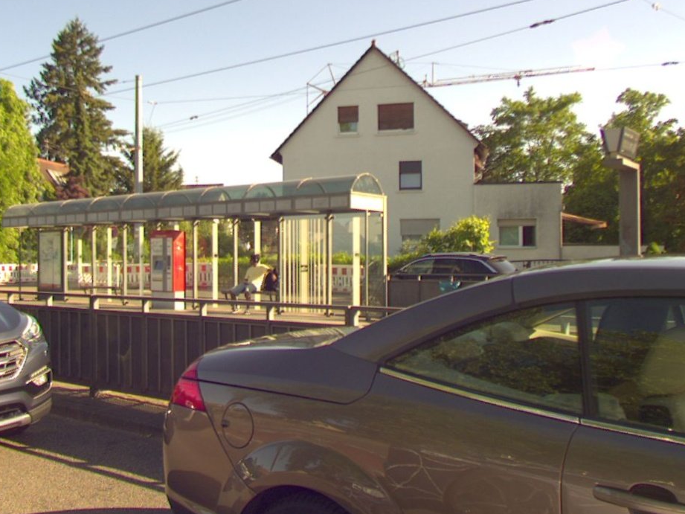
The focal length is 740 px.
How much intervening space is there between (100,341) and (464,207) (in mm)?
30866

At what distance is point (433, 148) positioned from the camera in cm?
3644

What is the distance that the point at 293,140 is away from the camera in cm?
3732

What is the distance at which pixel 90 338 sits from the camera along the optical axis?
6.74 m

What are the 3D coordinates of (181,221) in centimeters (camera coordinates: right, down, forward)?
(-410, -88, 1851)

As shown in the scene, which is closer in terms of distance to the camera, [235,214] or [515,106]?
[235,214]

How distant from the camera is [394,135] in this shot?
120 feet

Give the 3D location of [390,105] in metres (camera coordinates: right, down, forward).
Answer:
(2.25, -7.18, 36.70)

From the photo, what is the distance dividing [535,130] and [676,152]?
13.9 m

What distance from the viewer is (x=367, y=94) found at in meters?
36.9

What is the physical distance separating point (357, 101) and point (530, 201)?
9.32 metres

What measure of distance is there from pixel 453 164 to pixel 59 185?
30.8 metres

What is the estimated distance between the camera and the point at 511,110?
59.0 m

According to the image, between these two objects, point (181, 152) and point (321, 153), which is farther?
point (181, 152)

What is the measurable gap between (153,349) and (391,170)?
3106 centimetres

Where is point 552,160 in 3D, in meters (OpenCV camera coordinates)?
(14.49, -6.66, 55.03)

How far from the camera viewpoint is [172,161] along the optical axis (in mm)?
63317

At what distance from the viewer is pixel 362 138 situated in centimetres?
3692

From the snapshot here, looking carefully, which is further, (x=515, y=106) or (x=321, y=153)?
(x=515, y=106)

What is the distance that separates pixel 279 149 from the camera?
37293 mm

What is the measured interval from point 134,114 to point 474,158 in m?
17.2

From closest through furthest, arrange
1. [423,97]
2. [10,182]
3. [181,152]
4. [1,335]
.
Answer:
1. [1,335]
2. [423,97]
3. [10,182]
4. [181,152]

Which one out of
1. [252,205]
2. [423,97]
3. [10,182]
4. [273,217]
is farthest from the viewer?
[10,182]
